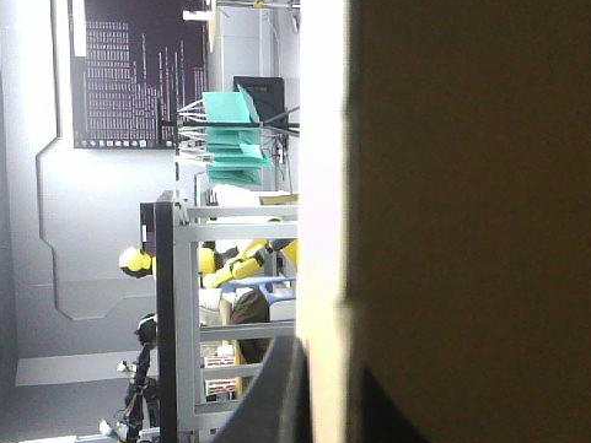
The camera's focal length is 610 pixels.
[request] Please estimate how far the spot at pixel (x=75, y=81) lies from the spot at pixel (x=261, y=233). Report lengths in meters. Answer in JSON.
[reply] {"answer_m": 4.68}
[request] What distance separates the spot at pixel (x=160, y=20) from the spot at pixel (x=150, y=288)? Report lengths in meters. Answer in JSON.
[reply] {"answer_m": 2.65}
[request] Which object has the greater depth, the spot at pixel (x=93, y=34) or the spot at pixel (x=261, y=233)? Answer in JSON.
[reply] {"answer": "spot at pixel (x=93, y=34)"}
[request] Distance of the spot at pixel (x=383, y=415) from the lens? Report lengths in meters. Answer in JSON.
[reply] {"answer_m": 0.09}
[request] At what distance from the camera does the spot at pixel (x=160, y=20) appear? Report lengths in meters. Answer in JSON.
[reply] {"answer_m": 5.94}
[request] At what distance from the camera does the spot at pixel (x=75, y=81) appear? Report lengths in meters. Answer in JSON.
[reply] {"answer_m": 5.87}
